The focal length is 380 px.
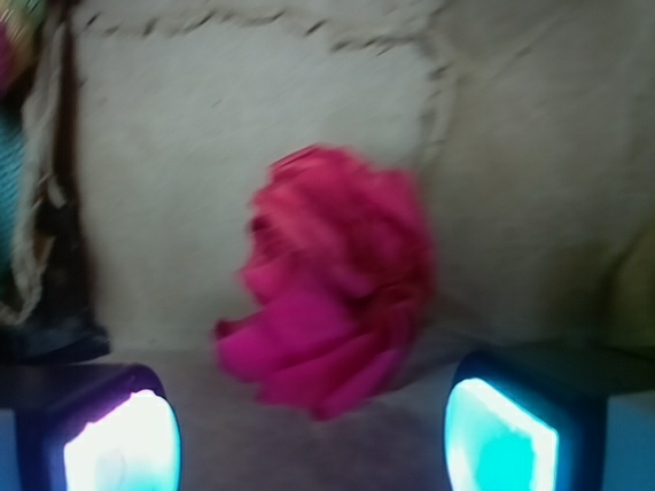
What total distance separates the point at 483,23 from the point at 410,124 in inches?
1.27

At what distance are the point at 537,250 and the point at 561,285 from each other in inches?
0.52

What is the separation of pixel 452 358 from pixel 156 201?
0.10m

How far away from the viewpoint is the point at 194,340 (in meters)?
0.12

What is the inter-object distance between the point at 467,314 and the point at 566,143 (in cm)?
5.6

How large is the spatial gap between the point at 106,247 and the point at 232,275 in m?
0.04

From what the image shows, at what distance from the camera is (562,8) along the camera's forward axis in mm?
98

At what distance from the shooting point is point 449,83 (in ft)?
0.35

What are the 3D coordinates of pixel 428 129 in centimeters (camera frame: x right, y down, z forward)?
(2.9, -3.3, 11.0)

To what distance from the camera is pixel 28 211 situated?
3.74 inches

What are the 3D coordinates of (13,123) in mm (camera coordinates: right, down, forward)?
(-89, -35, 96)

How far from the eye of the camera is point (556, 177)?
4.29 inches

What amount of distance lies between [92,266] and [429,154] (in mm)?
112

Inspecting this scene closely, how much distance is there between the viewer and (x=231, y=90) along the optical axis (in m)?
0.11

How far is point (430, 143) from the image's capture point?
0.11 metres

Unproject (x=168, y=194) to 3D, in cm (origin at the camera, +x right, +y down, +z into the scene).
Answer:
(-4.9, -1.6, 11.4)

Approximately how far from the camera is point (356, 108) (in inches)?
4.32

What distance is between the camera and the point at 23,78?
0.09m
